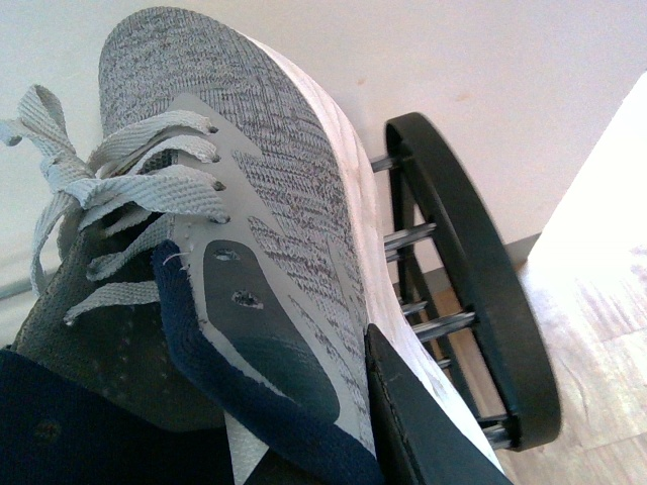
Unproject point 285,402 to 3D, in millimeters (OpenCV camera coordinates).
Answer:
(-6, 23, 59)

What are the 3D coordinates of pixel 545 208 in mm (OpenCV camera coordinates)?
(309, -54, 557)

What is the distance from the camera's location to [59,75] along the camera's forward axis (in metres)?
0.21

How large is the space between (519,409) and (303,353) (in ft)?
0.41

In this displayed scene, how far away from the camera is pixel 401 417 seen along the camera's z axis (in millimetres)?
67

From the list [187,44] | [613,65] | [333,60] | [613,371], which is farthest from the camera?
[613,371]

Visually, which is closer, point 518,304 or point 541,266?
point 518,304

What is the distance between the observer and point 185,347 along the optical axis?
0.06m

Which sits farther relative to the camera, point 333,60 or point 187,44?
point 333,60

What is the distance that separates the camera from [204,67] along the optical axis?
0.396ft

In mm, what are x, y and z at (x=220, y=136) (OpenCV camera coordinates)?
(-25, -27, 98)

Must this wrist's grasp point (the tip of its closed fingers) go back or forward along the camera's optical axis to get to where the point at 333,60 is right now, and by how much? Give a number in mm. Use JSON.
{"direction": "forward", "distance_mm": 151}

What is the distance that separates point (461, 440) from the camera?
0.06 metres

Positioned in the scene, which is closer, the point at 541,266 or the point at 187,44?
the point at 187,44

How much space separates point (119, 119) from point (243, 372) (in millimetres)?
104

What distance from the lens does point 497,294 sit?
15.8 cm

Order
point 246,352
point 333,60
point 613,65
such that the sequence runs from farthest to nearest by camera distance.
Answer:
point 613,65
point 333,60
point 246,352

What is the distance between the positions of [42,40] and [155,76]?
12.1cm

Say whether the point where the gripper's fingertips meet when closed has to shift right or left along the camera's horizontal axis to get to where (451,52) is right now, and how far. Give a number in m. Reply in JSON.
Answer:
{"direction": "right", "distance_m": 0.079}

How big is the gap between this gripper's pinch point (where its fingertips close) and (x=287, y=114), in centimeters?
6.4

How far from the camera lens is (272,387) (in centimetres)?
6.0

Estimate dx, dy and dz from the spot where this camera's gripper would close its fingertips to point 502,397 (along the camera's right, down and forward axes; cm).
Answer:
(6.8, 4.1, 6.9)

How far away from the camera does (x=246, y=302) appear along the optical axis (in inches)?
2.57

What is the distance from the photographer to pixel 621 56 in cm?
32.8

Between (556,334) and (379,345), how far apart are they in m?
0.73

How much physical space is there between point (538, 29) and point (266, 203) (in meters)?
0.29
